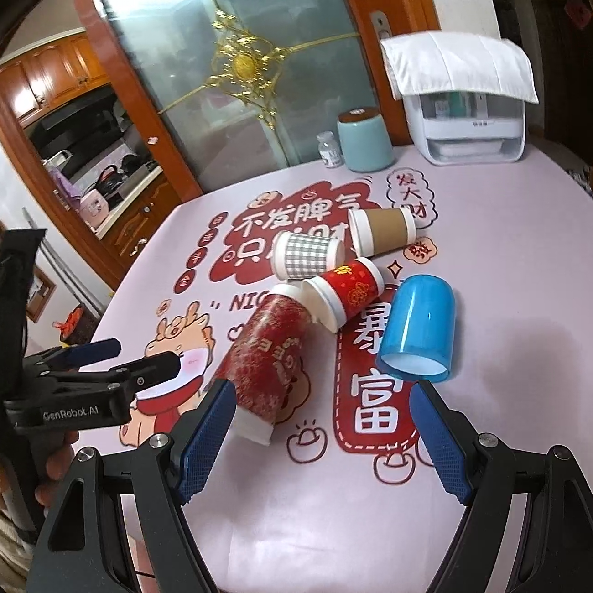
(1) In a nearest-first ordering of the teal jar at (367,149) and the blue plastic cup at (415,349) by distance from the camera, would placing the blue plastic cup at (415,349) second be correct or wrong?
Solution: wrong
(2) After turning the picture upside down, would the red paper cup at (336,295) end up nearer the top edge than the teal jar at (367,149)?
Solution: yes
(3) With focus locked on the teal jar at (367,149), does the blue plastic cup at (415,349) sit behind the focus or in front of the focus?
Solution: in front of the focus
(4) Is the horizontal gap from the blue plastic cup at (415,349) to the right edge bigger than half the image width?
Solution: no
